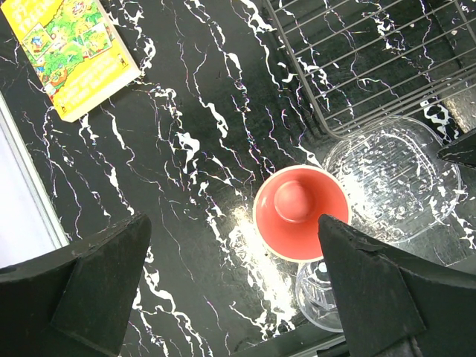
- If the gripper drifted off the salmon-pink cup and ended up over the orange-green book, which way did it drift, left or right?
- left
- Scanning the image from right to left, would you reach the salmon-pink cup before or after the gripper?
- before
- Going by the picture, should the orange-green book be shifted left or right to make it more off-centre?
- left
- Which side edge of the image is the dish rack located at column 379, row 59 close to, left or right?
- right
